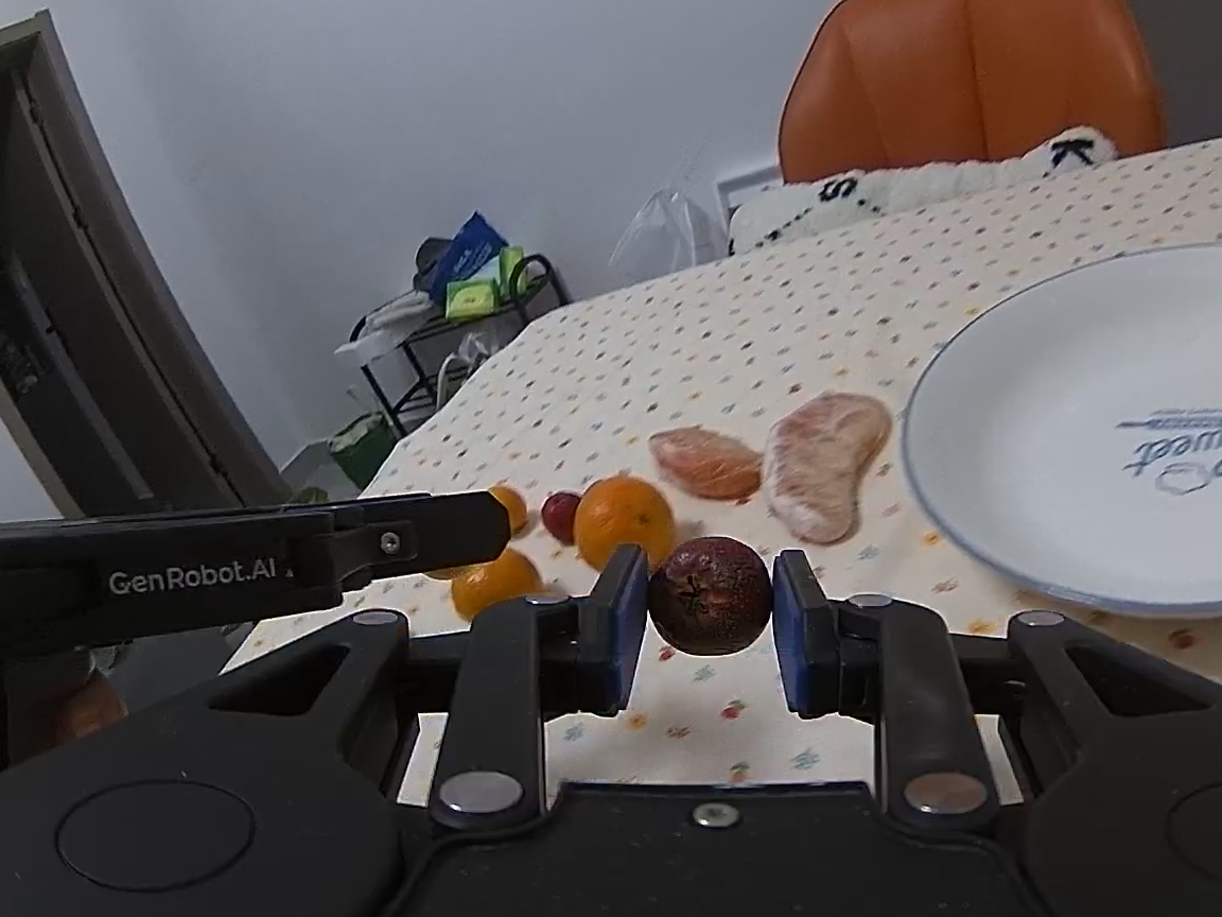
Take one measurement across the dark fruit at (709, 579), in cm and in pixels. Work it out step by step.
Real span: about 2.0 cm
Opposite edges: (709, 537), (709, 655)
Span in the image = 655 - 537 = 118 px
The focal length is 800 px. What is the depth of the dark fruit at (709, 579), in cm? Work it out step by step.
Distance from the camera = focal length * real span / span in the image = 800 * 2.0 / 118 = 13.6 cm
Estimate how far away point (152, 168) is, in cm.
222.4
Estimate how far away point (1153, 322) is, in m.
0.304
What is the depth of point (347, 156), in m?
2.060
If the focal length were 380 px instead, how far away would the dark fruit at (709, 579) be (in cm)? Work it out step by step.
Distance from the camera = focal length * real span / span in the image = 380 * 2.0 / 118 = 6.4 cm
